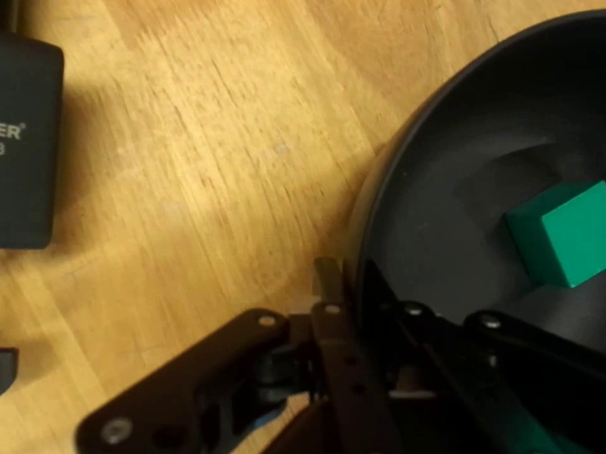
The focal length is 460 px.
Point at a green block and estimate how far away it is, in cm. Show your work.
Position in the image: (572, 237)
Edge pixels: (549, 189), (590, 278)
Apparent size = sqrt((590 - 549)**2 + (278 - 189)**2) = 98 px
True size ~ 3.8 cm
Depth = focal length * true size / apparent size = 460 * 3.8 / 98 = 17.8 cm
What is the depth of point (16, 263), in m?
0.194
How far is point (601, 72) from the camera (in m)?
0.160
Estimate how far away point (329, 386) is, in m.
0.090
